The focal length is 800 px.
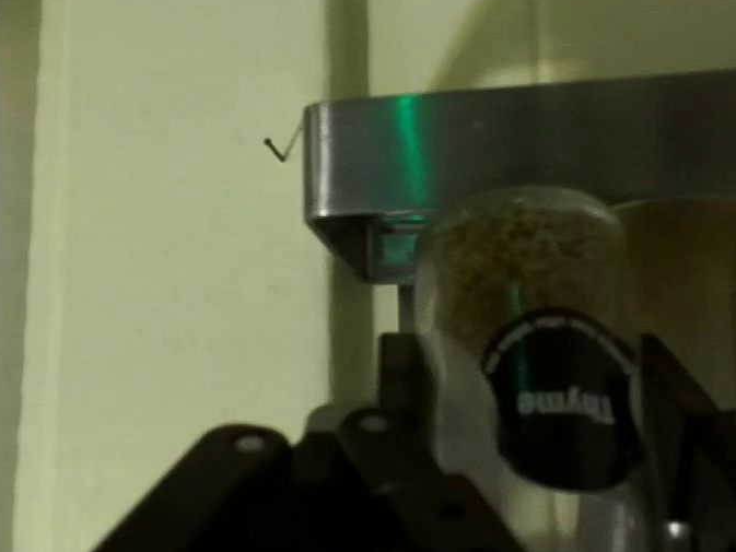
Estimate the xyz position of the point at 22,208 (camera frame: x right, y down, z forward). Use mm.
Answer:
(-160, -31, 371)

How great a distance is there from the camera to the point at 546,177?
0.161 m

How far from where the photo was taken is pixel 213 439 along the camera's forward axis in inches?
4.62

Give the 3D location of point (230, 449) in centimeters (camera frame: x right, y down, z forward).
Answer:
(-2.0, 2.5, 11.4)

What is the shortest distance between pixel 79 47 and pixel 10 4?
162 mm

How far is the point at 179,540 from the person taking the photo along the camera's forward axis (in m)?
0.095

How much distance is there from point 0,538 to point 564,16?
309mm

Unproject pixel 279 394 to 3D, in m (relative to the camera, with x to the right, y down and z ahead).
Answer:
(-0.025, 0.033, 0.221)

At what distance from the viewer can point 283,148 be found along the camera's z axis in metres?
0.237

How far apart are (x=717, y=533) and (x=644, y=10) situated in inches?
7.74

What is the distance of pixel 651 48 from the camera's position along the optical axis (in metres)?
0.257

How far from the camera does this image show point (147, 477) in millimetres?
221

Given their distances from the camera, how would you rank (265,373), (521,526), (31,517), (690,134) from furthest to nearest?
(31,517)
(265,373)
(690,134)
(521,526)

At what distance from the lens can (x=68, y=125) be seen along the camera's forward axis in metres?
0.249

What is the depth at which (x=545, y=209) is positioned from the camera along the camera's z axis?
15.2cm

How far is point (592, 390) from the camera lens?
139mm

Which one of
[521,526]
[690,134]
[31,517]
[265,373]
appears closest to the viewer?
[521,526]

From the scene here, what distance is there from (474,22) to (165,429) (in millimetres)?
161

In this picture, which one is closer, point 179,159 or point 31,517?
point 179,159

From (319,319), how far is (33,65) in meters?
0.246

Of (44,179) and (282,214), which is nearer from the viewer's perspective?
(282,214)

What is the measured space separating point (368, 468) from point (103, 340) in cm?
14.3

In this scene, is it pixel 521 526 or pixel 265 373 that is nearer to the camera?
pixel 521 526
